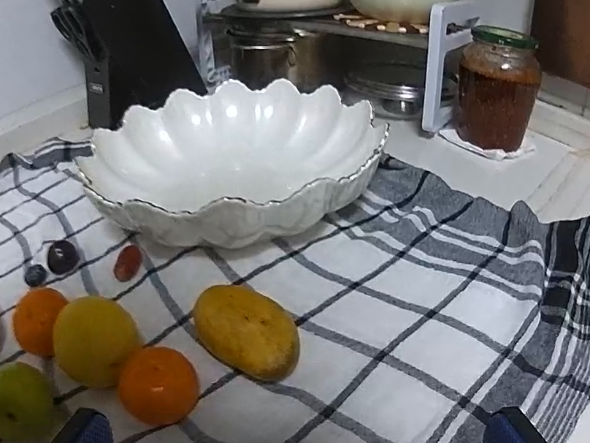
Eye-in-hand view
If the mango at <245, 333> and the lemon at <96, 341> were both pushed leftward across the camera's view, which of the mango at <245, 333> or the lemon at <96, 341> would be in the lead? the lemon
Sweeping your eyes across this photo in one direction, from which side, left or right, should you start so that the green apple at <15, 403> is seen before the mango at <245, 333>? left
